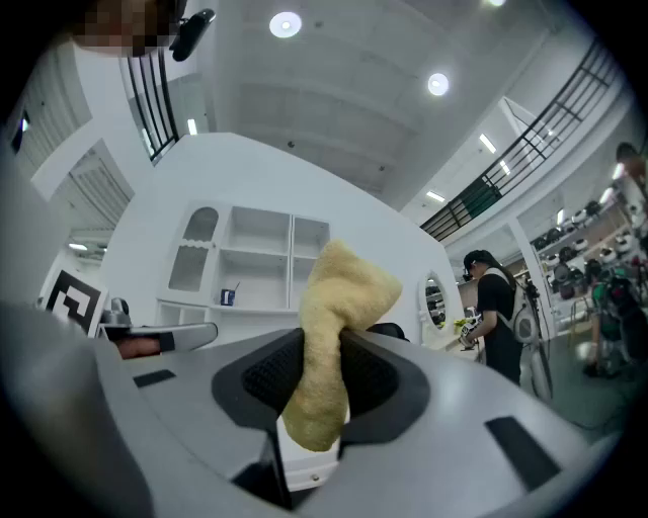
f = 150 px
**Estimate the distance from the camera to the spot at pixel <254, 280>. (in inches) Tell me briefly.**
Looks like 38.7 inches.

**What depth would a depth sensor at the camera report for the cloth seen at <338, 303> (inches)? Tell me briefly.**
Approximately 4.2 inches.

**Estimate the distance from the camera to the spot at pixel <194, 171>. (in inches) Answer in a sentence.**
The depth is 44.3 inches.

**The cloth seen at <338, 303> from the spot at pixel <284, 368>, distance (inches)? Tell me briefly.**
About 2.2 inches.

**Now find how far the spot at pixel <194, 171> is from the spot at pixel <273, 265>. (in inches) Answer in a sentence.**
I'd say 51.4 inches.

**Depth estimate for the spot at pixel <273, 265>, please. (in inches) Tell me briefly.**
Roughly 39.7 inches from the viewpoint.

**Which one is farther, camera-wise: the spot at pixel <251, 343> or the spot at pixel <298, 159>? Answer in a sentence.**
The spot at pixel <298, 159>, it's more distant.

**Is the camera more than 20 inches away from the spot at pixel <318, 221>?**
Yes

